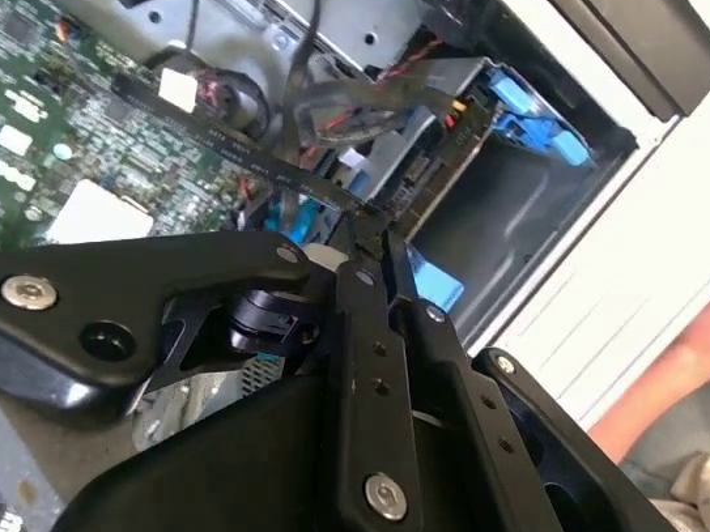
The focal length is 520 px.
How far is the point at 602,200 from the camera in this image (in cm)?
20.2

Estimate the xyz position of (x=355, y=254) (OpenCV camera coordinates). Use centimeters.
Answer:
(0.0, -0.3, 13.2)

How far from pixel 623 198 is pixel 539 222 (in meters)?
0.22

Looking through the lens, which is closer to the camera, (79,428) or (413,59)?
(79,428)

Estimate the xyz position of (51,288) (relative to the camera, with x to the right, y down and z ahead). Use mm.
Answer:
(-42, 3, 71)

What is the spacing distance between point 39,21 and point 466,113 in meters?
0.23

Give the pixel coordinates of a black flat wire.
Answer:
[249,152]

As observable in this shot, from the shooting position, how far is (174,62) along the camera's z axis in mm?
290

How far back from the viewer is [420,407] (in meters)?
0.10

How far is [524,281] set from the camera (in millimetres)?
210

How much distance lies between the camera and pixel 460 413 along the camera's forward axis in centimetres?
8.9

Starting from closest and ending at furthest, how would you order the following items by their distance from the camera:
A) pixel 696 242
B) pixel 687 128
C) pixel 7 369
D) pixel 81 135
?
1. pixel 7 369
2. pixel 81 135
3. pixel 687 128
4. pixel 696 242

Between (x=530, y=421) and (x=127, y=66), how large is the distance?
27.4cm

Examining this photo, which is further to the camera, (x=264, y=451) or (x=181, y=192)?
(x=181, y=192)

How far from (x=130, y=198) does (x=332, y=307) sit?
9.40 inches

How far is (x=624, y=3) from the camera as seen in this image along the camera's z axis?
17.3 cm

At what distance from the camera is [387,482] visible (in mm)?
66

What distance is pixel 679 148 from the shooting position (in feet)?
1.29
